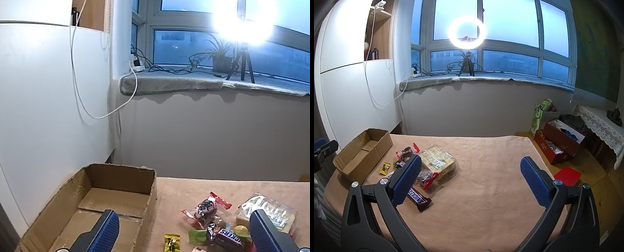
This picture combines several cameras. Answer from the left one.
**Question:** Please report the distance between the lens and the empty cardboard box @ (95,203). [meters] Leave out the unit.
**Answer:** 0.393

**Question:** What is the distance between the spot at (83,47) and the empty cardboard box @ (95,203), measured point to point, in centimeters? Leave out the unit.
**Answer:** 46.3

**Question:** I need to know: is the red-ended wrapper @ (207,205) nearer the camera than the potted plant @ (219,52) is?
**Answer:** Yes

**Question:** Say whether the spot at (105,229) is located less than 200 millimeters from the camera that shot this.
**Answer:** Yes

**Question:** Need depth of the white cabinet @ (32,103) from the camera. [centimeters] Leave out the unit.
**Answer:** 38.7

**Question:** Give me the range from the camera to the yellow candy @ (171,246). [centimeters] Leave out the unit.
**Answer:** 28.5

